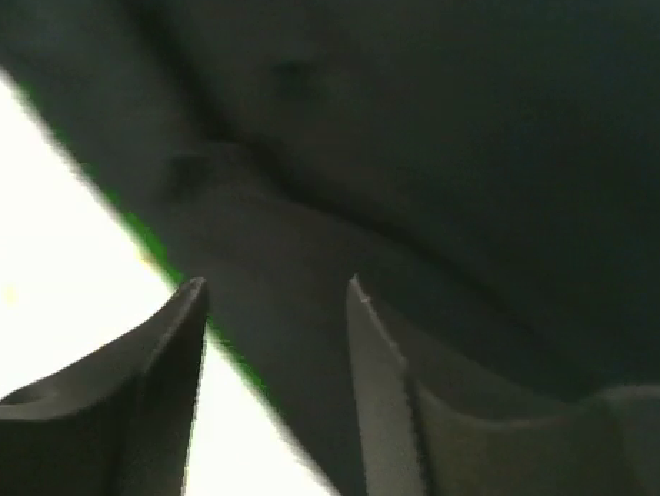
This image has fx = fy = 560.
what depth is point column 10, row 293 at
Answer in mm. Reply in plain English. Roughly 383 millimeters.
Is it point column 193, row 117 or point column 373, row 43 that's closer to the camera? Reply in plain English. It's point column 373, row 43.
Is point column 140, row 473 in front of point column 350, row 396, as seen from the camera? yes
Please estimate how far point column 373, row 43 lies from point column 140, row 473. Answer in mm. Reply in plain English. The distance is about 212 millimeters.
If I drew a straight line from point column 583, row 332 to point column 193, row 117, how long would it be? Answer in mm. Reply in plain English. Somewhere around 206 millimeters.
